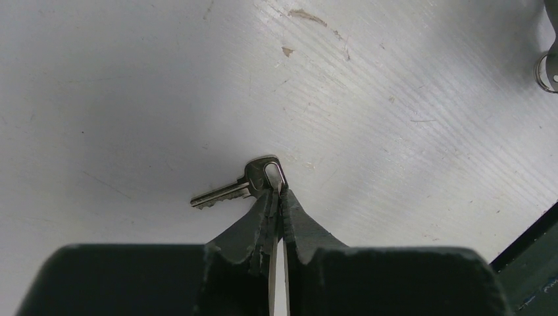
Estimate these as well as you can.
What's the camera depth reading for the point at (x=14, y=115)?
1) 7.6 in
2) 4.7 in
2
Depth of the point at (x=66, y=93) from the viewer?
1) 2.3 in
2) 4.7 in
2
I need the actual distance from the point at (x=343, y=277) to the point at (x=267, y=16), not the on-screen one.
1) 4.5 in
2) 2.4 in
1
Please determine how far apart the point at (x=251, y=157) and the point at (x=66, y=93) are.
1) 14.2 in
2) 5.4 in
3) 8.8 in
4) 3.3 in
4
Looking at this photo, what's the depth of the point at (x=203, y=29)?
1) 4.6 in
2) 6.8 in
1
How far does the camera sit from the point at (x=352, y=183)?
1) 9.6 in
2) 6.6 in
2
Is the point at (x=343, y=277) in front of the point at (x=267, y=16), as seen from the camera?
1) Yes
2) No
1
Let me know the depth of the point at (x=251, y=157).
1) 2.7 in
2) 5.8 in
2
